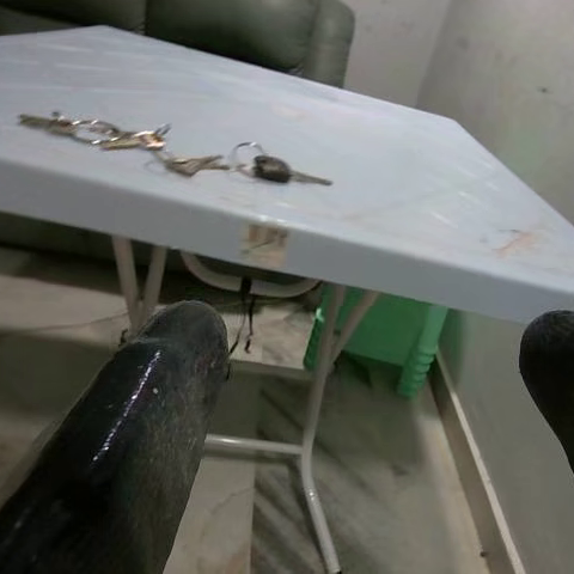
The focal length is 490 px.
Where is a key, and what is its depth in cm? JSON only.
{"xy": [268, 168], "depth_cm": 42.9}
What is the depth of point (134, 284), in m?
0.800
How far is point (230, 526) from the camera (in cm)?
90.1
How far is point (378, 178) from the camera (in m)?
0.526
